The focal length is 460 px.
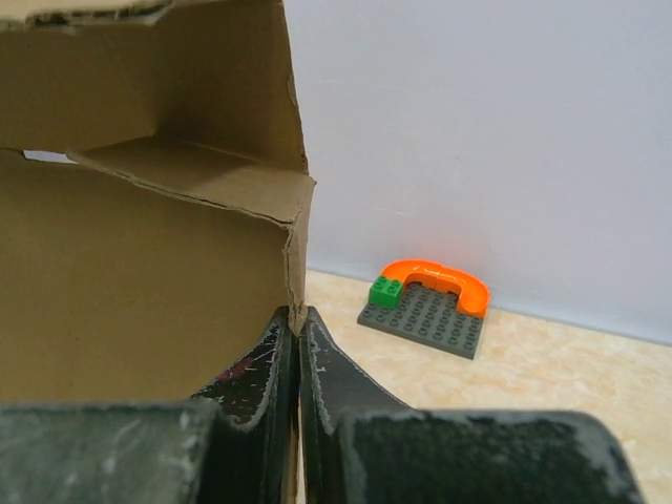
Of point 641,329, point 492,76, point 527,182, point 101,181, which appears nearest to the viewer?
point 101,181

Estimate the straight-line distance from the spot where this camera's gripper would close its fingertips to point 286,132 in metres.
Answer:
0.061

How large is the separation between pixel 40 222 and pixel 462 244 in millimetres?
479

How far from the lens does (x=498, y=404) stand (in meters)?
0.421

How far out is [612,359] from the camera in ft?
1.606

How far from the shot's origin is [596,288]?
1.791 feet

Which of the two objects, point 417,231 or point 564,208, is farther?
point 417,231

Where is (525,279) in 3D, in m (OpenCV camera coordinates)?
(0.232, 0.034, 0.568)

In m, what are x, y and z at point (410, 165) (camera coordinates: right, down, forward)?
(0.087, -0.103, 0.547)

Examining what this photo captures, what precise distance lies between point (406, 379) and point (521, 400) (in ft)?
0.345

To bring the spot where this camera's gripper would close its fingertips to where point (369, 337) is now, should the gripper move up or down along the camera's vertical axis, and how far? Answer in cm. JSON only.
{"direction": "down", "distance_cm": 7.1}

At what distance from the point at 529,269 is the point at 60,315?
510 millimetres

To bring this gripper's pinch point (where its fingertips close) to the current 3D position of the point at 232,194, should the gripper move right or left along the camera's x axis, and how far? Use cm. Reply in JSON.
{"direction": "left", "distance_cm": 1.8}

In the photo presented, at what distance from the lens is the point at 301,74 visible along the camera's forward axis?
21.00 inches

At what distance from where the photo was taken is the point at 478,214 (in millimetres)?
549

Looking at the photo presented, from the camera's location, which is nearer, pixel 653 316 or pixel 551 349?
pixel 551 349

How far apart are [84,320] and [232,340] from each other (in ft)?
0.230

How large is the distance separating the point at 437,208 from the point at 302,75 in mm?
226

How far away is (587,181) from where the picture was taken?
496 mm

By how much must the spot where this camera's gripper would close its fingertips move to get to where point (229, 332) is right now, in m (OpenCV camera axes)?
(-0.031, 0.011, 0.033)

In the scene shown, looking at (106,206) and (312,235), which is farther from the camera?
(312,235)

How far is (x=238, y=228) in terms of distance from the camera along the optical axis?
168mm

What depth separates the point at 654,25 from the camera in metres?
0.419

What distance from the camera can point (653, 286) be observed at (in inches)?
20.67

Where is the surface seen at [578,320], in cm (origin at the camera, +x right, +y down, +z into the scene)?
(29.6, 8.4, 57.0)

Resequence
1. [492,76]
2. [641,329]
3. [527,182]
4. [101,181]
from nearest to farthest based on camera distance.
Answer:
[101,181], [492,76], [527,182], [641,329]

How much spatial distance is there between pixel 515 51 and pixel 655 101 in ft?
0.455
